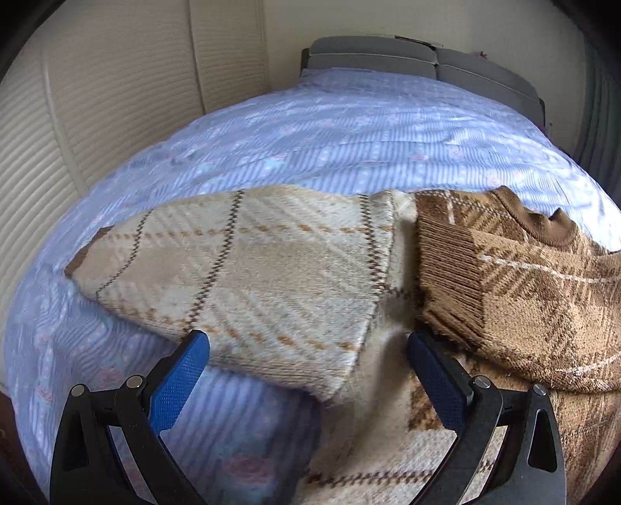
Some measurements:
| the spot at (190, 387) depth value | 3 inches |
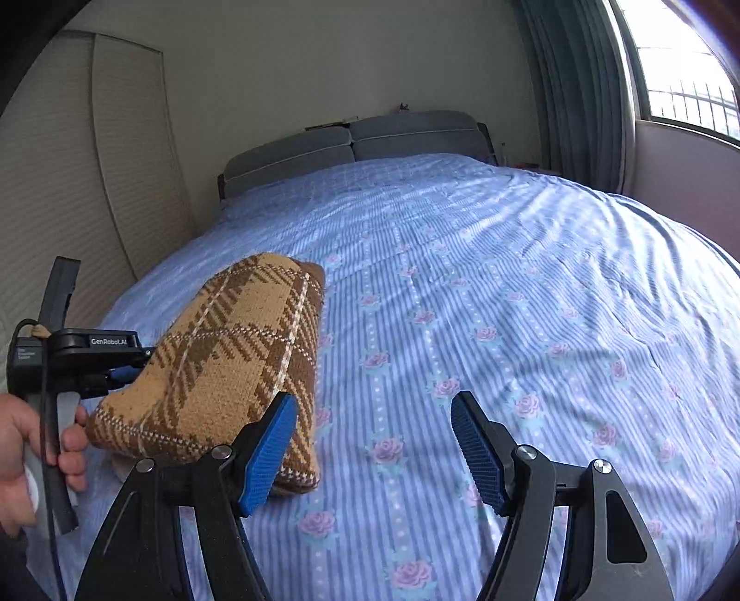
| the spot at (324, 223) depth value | 24 inches |
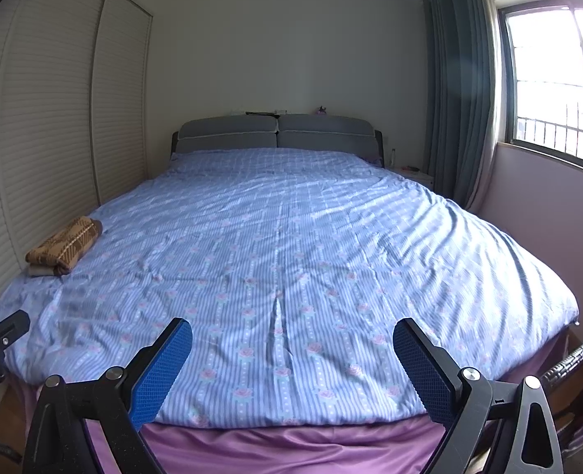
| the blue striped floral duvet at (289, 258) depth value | 22 inches |
